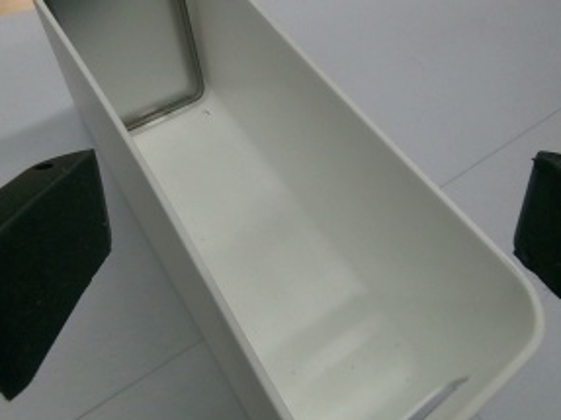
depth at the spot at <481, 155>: 0.31 m
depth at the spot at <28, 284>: 0.07 m
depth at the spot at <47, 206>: 0.07 m
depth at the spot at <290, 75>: 0.21 m
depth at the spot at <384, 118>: 0.32 m
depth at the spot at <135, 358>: 0.21 m
